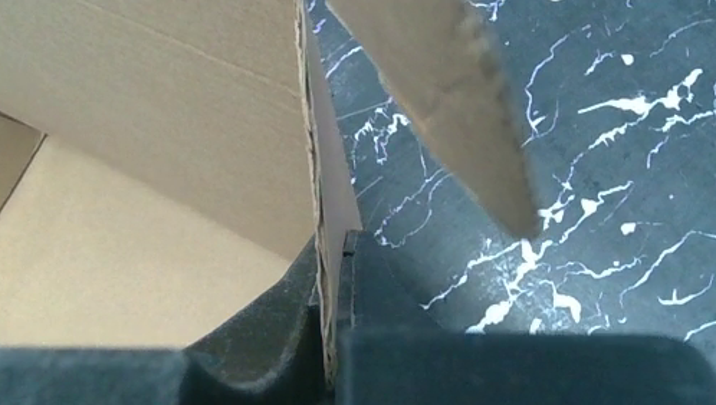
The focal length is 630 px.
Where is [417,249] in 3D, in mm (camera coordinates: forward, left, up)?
(327, -31, -24)

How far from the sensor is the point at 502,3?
346 mm

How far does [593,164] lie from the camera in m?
0.314

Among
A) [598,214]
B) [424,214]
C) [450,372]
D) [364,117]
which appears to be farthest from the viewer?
[364,117]

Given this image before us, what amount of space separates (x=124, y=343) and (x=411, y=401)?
13.79 inches

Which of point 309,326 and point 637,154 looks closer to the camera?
point 309,326

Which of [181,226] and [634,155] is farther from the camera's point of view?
[181,226]

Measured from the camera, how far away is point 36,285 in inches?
14.63

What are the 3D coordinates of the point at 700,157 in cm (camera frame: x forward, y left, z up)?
(30.1, -17.0, 2.2)

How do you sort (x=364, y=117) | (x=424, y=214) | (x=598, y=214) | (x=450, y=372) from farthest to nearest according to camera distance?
(x=364, y=117), (x=424, y=214), (x=598, y=214), (x=450, y=372)

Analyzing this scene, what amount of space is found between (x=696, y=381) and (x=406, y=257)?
0.296m

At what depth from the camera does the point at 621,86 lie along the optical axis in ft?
1.046

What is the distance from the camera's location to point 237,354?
0.255ft

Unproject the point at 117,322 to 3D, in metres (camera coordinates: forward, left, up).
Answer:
(0.354, 0.134, -0.066)

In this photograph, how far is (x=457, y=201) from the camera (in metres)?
0.327

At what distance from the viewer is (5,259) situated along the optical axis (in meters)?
0.380

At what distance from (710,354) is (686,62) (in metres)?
0.145

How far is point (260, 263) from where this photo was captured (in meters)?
0.339

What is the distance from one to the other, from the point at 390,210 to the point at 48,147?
0.720 ft

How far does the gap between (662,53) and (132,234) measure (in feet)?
1.006

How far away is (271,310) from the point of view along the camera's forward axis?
9.4 cm

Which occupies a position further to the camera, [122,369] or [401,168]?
[401,168]

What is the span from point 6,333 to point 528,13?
1.155 feet
